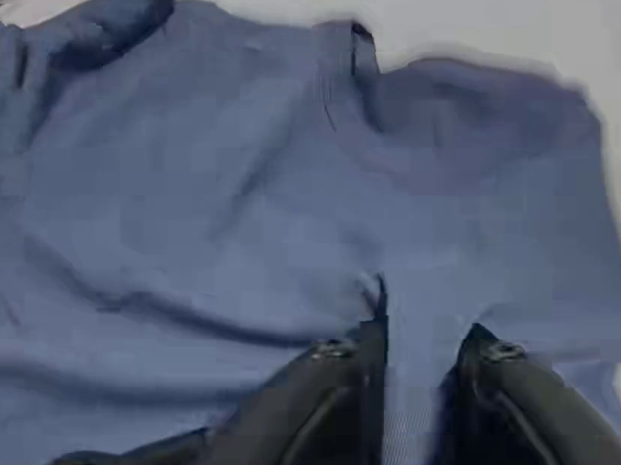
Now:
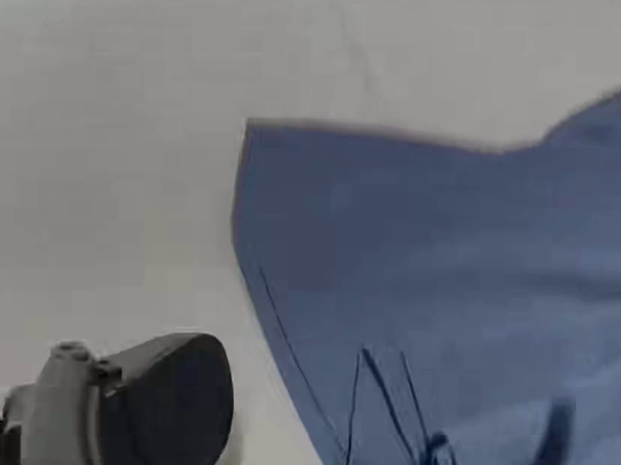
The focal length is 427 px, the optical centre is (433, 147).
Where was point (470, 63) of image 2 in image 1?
out of view
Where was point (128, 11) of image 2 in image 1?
[438, 18]
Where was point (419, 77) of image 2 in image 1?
out of view
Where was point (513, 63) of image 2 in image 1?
out of view
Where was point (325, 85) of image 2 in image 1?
out of view
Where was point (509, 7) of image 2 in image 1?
out of view
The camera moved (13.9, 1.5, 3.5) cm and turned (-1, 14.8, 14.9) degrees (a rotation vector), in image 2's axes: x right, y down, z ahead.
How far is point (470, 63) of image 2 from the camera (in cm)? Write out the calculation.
Same point in image 1: out of view, so can't triangulate
Estimated depth ≈ 29.7 cm
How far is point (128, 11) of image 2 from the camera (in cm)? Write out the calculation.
Same point in image 1: (438, 18)
Lens distortion: too large to triangulate
Estimated depth ≈ 27.4 cm
